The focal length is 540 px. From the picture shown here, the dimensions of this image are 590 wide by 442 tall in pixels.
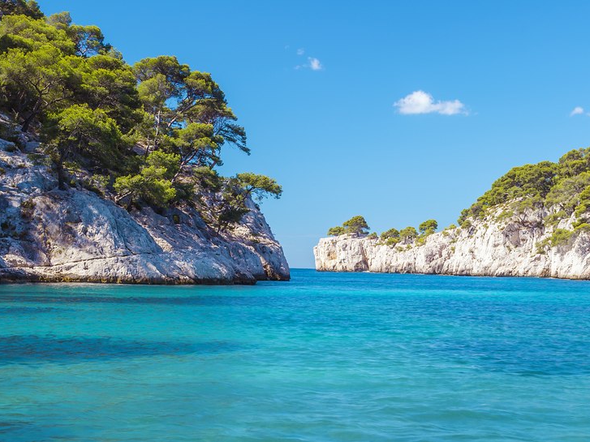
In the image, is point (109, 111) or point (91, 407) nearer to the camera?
point (91, 407)

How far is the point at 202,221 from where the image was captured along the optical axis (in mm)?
57707

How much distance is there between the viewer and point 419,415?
832cm

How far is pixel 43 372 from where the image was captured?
11.2 metres

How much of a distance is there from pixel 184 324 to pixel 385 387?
11.3m

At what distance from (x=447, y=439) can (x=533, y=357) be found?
25.7 feet

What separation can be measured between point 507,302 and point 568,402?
29.3 metres

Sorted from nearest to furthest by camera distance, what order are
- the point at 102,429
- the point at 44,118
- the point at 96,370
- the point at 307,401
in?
the point at 102,429 < the point at 307,401 < the point at 96,370 < the point at 44,118

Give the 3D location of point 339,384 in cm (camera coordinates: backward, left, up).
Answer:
(-1056, -88, -321)

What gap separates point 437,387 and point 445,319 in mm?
14491

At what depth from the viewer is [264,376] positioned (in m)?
11.4

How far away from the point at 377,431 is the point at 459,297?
38.7m

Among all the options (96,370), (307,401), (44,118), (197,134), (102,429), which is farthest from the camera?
(197,134)

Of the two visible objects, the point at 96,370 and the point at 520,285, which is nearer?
the point at 96,370

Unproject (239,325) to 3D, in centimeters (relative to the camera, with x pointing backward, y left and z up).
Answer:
(-2044, 206, -390)

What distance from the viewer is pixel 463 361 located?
1320 centimetres

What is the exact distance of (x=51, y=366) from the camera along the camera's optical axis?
11.9 metres

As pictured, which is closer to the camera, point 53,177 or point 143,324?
point 143,324

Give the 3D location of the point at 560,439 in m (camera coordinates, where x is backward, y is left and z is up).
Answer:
(-7.14, -3.63, -2.99)

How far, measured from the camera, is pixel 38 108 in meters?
47.3

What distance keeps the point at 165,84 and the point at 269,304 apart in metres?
40.2

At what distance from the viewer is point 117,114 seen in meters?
53.2

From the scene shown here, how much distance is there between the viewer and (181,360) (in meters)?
13.0
